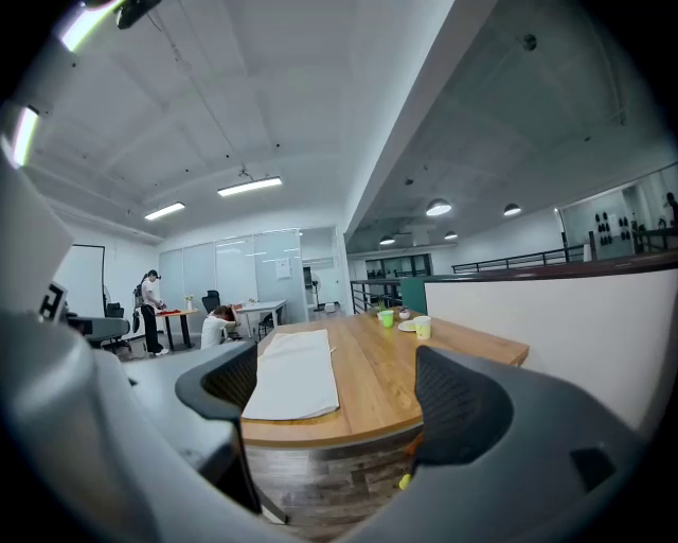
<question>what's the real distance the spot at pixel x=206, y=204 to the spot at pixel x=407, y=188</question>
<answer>5.38 m.</answer>
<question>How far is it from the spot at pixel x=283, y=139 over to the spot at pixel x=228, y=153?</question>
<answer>1.18 m.</answer>
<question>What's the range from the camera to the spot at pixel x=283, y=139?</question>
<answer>2.42 m.</answer>
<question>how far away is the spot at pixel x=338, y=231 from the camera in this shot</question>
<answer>3.76 m.</answer>
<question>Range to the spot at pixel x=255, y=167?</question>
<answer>2.88 m.</answer>
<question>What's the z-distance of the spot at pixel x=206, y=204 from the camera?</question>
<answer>3.42 m.</answer>
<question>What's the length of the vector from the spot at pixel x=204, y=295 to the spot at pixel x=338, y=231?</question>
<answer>3.76 m.</answer>
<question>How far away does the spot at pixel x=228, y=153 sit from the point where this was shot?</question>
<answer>2.42 m.</answer>
